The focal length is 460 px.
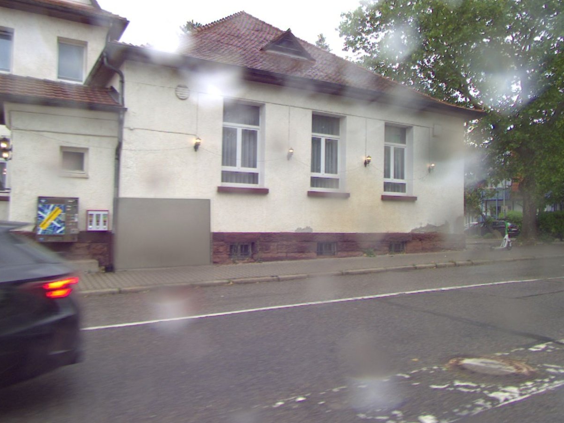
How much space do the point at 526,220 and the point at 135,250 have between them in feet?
57.5

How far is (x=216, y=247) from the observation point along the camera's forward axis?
12.6 metres

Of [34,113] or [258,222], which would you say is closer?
[34,113]

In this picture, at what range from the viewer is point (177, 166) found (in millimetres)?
12048

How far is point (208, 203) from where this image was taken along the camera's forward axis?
41.2 ft

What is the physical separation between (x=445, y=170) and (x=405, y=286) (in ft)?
32.4

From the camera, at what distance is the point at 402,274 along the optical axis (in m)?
10.9

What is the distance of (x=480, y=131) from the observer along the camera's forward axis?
22.2 meters

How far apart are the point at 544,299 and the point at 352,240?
25.7 feet

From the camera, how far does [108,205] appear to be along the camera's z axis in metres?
11.5

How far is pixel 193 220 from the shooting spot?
11.7m

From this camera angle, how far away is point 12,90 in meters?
9.95

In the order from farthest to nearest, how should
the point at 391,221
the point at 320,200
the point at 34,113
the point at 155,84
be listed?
the point at 391,221, the point at 320,200, the point at 155,84, the point at 34,113

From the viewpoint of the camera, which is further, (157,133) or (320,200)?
(320,200)

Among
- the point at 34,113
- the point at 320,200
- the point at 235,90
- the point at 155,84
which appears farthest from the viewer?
the point at 320,200

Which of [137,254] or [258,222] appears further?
[258,222]

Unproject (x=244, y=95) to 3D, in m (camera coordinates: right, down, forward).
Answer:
(-1.08, -3.21, 13.06)

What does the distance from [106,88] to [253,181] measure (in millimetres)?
4931

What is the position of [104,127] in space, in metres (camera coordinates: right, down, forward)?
(-4.52, -2.06, 11.35)

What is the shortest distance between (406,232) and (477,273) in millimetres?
5574

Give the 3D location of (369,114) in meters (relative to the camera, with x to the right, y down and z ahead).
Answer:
(2.90, -3.12, 15.54)

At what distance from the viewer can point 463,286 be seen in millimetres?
9042

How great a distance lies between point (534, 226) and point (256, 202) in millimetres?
14051
